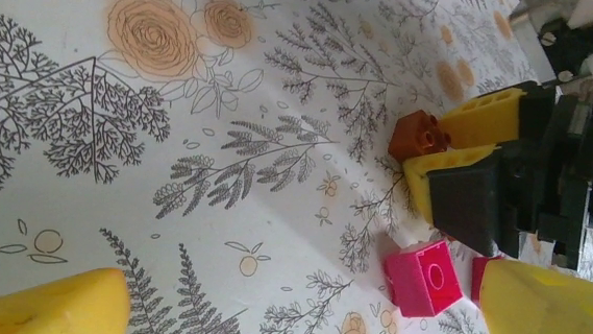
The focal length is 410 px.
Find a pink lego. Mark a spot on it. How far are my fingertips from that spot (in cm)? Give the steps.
Where the fingertips would meet: pixel (304, 285), depth ≈ 9.4 cm
Pink lego: pixel (425, 277), depth ≈ 20.5 cm
Ahead = object depth - fingertip depth = 20.5 - 9.4 = 11.1 cm
Right of the fingertips ≈ 6.4 cm
Down from the fingertips ≈ 3.7 cm
Total distance = √(ahead² + right² + down²) = √(11.1² + 6.4² + 3.7²) = 13.3 cm
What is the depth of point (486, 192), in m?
0.199
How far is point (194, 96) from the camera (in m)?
0.175
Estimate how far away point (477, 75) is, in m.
0.395
